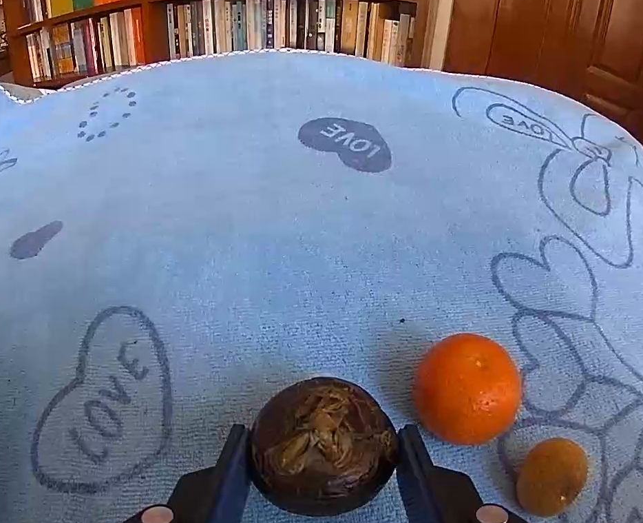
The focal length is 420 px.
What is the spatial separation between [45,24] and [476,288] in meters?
1.853

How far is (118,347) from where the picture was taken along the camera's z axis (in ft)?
0.511

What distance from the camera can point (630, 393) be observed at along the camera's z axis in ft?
0.499

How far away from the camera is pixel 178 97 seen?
33.2 centimetres

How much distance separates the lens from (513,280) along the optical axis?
0.200 meters

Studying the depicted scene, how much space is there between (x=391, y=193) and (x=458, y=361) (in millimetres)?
139

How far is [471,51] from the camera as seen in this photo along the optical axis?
1.091 m

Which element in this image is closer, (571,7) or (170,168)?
(170,168)

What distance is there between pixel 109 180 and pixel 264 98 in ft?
0.493

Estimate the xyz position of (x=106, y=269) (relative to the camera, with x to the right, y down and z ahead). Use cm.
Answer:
(-10.4, 0.1, 18.7)

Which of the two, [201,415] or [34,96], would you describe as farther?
[34,96]

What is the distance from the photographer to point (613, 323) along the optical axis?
0.185 metres

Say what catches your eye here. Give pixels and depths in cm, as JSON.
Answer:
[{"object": "dull brownish-orange fruit", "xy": [551, 476], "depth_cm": 10.9}, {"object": "dark brown fruit", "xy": [324, 445], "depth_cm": 9.9}, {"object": "blue towel", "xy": [257, 211], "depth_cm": 22.6}]

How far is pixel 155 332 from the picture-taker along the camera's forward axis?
16.3 cm

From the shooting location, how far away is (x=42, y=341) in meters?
0.152

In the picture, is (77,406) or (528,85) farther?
(528,85)

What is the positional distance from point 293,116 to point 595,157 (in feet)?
0.947

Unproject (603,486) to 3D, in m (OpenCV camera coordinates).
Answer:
(0.112, 0.082, 0.121)
